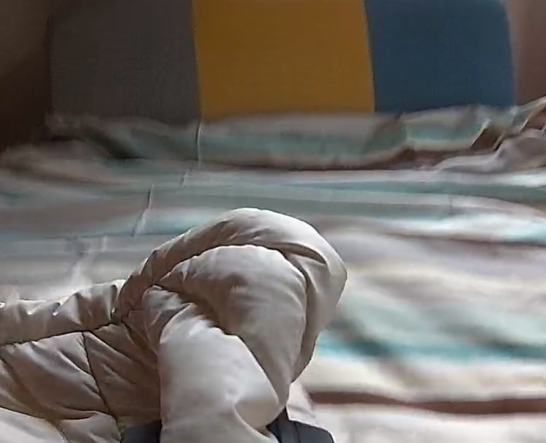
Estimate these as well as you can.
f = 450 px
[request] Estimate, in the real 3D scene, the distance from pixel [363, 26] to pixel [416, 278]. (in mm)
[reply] 721 mm
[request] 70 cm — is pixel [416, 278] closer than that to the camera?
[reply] yes
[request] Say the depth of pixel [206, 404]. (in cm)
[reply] 7.9 cm
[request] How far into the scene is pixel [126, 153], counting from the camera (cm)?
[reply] 90.0 cm
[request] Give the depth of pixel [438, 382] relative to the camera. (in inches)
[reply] 10.9 in
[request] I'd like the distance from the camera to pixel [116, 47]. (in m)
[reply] 0.938 m
